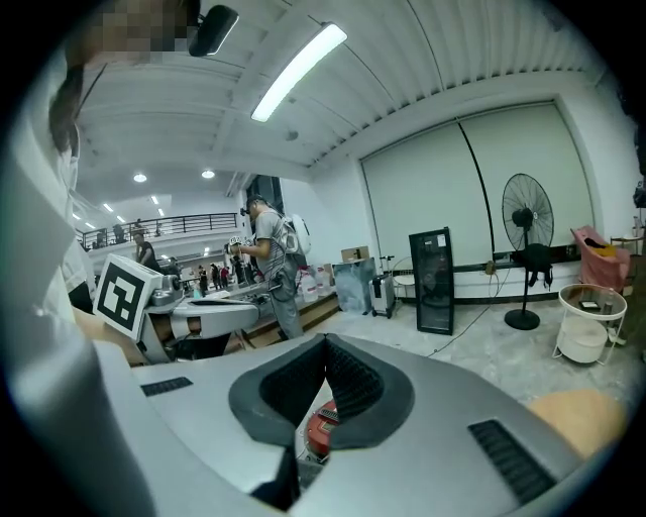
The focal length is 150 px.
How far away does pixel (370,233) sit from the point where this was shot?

2.59 m

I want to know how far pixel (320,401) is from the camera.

0.89 m

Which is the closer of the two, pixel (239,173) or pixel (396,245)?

pixel (396,245)

